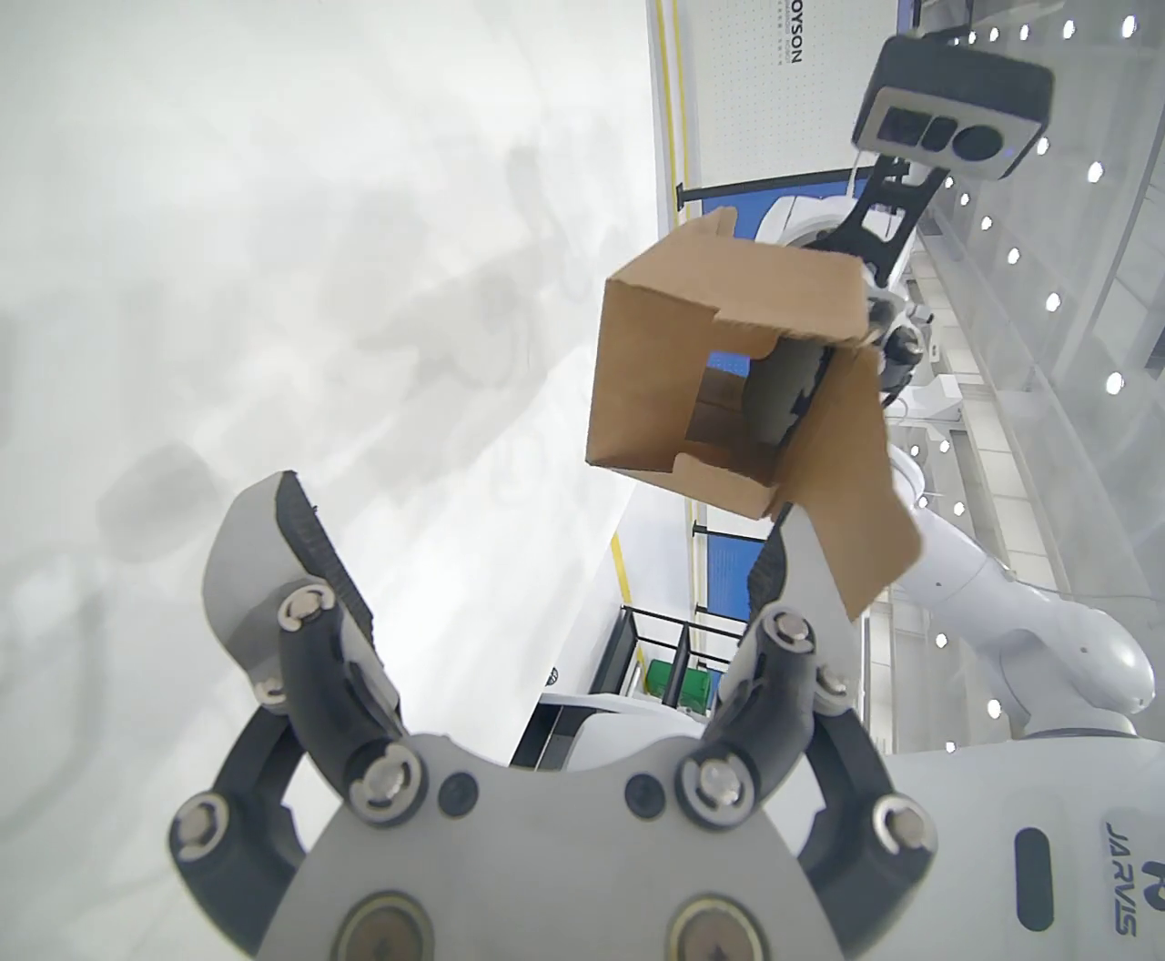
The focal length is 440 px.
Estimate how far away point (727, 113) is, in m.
2.224
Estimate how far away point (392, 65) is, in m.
0.175
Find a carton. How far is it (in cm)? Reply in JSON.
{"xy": [665, 415], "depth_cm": 17.4}
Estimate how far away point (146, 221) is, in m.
0.113
